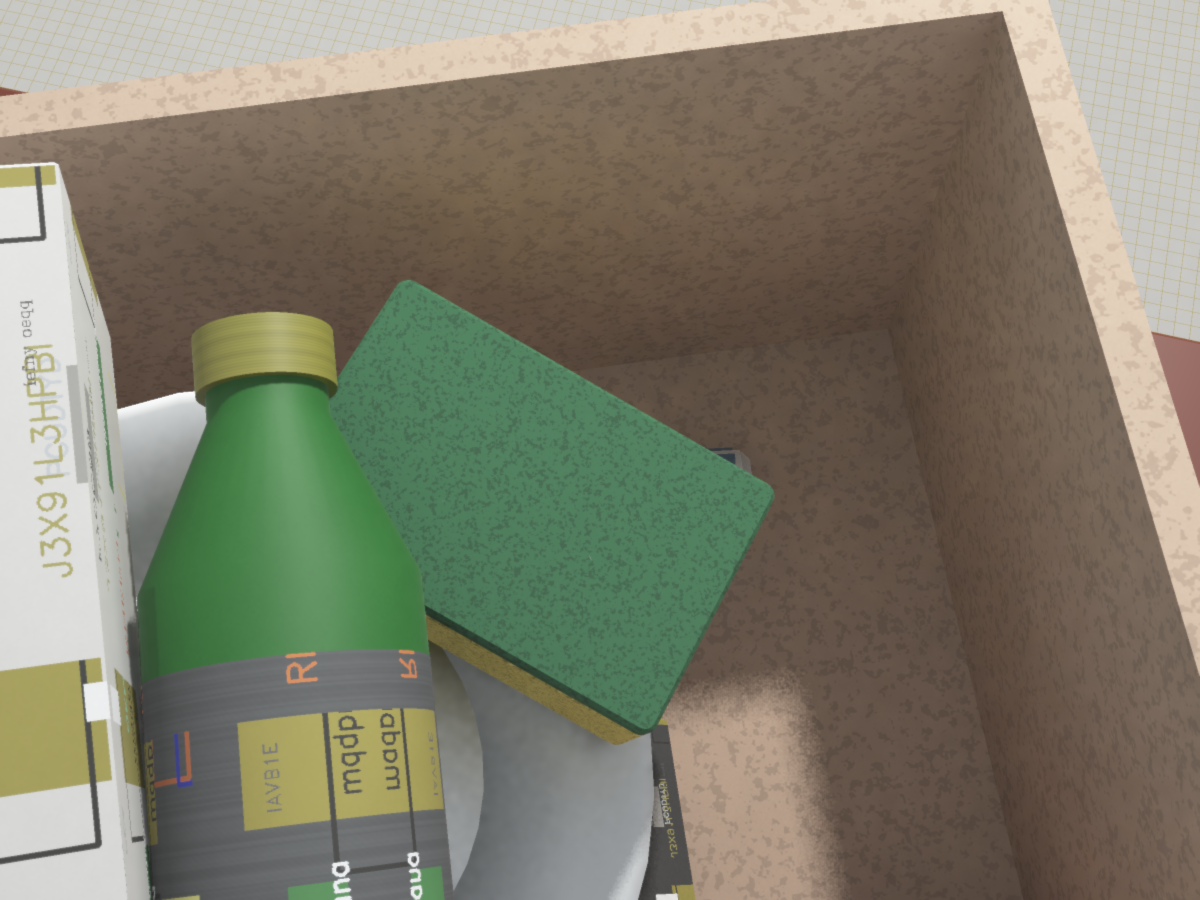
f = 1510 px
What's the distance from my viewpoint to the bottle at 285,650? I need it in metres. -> 0.28
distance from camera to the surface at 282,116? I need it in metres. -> 0.36
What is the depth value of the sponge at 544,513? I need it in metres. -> 0.35
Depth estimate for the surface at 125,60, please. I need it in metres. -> 1.57
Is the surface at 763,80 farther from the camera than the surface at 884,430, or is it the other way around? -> surface at 884,430
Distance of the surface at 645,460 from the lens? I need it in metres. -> 0.36
